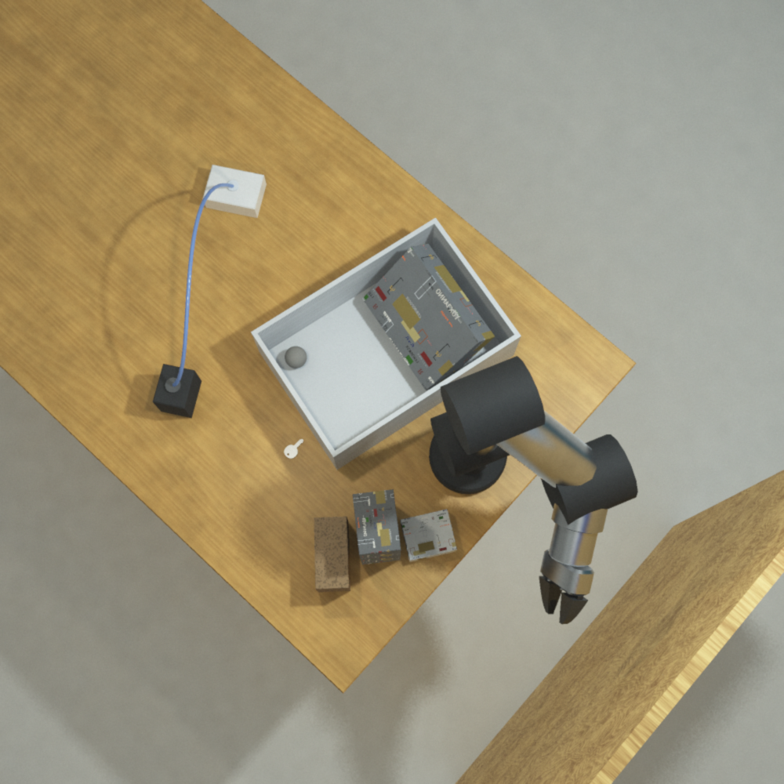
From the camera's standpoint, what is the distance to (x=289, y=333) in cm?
195.9

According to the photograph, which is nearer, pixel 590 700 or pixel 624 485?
pixel 624 485

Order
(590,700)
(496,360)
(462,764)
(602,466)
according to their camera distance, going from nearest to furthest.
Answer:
1. (602,466)
2. (590,700)
3. (496,360)
4. (462,764)

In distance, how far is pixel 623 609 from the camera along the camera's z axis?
2.27 m

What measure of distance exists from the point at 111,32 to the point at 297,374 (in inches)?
31.16

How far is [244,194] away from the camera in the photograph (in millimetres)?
2003

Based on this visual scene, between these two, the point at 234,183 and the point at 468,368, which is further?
the point at 234,183

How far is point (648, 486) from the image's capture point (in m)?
2.65

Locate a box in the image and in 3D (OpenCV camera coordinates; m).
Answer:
(427,316), at (0.061, -0.130, 1.879)

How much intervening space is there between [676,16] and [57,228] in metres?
1.83

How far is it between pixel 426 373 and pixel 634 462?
94.9cm

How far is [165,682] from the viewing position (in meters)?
2.54

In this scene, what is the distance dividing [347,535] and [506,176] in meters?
1.35

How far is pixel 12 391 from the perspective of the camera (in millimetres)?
2710

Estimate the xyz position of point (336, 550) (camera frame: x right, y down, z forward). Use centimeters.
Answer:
(-9.2, 26.4, 181.1)

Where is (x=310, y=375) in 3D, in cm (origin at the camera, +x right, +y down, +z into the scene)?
(-14.6, -3.0, 196.0)

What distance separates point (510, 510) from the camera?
263.6 cm

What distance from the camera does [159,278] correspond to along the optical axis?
2009 mm
